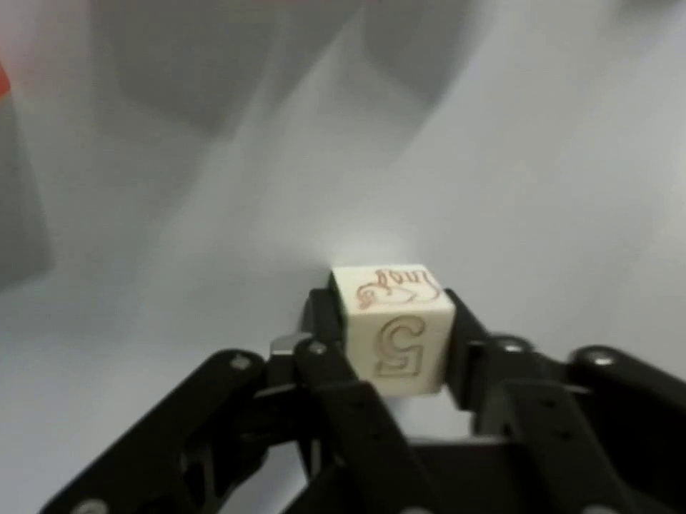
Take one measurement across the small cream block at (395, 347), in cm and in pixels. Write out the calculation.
Physical size ≈ 4.1 cm
Edge pixels: (392, 265), (398, 397)
Apparent size = √((398 − 392)² + (397 − 265)²) = 132 px
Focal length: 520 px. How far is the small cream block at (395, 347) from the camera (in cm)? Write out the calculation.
Distance = focal length × physical size ÷ apparent size = 520 × 4.1 ÷ 132 = 16.2 cm
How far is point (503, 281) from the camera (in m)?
0.192
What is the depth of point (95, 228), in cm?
14.5
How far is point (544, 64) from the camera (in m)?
0.162
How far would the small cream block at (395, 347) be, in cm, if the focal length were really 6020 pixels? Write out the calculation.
Distance = focal length × physical size ÷ apparent size = 6020 × 4.1 ÷ 132 = 187.0 cm
